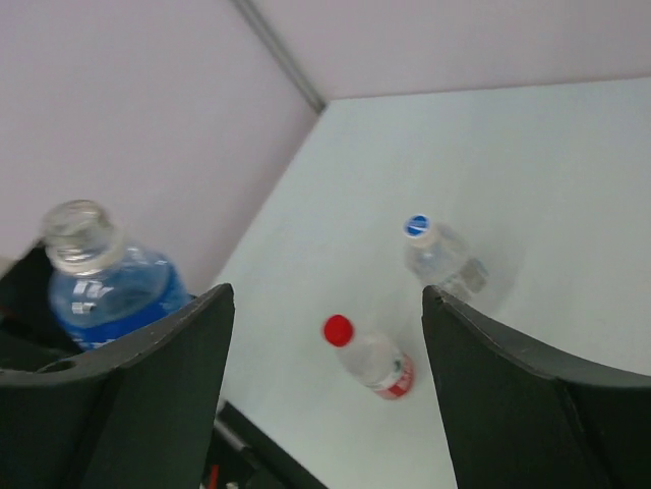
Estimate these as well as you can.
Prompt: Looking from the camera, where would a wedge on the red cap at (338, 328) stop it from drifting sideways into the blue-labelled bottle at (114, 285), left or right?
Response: Left

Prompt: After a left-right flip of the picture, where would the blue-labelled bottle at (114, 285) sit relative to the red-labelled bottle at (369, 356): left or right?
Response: Right

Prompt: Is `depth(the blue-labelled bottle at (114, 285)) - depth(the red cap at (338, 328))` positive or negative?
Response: Negative

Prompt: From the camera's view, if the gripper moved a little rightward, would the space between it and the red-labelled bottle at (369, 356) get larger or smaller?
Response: Smaller

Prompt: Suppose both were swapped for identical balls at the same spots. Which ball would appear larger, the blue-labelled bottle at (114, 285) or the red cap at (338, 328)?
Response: The blue-labelled bottle

